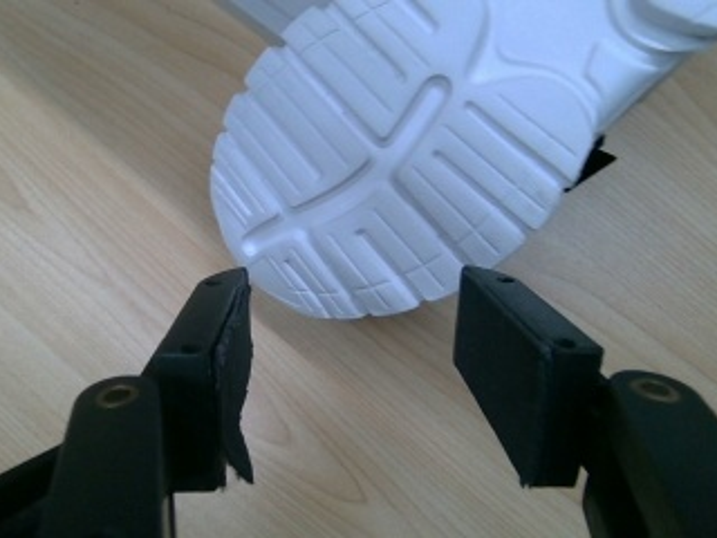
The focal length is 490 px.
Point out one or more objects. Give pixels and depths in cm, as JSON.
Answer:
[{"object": "white shoe sole", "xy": [399, 144], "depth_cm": 14.7}]

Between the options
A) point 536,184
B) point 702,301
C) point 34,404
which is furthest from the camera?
point 702,301

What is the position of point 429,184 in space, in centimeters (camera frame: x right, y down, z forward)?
(2.0, -2.5, 14.7)

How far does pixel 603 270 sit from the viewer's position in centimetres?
21.9

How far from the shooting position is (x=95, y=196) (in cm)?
20.7

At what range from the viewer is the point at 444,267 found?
150 millimetres

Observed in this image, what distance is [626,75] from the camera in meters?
0.136

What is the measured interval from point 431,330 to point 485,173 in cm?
8.7

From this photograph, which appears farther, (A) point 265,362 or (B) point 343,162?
(A) point 265,362

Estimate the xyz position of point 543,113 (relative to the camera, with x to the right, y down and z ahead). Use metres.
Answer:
(0.050, -0.042, 0.137)

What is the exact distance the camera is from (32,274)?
20.1 centimetres

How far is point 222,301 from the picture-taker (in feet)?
0.294

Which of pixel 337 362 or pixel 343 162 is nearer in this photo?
pixel 343 162

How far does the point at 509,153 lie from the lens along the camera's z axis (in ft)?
0.459

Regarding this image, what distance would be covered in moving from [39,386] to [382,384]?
0.147 m

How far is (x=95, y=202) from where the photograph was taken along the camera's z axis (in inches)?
8.13

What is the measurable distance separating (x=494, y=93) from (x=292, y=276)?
0.086 meters

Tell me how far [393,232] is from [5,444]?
187mm
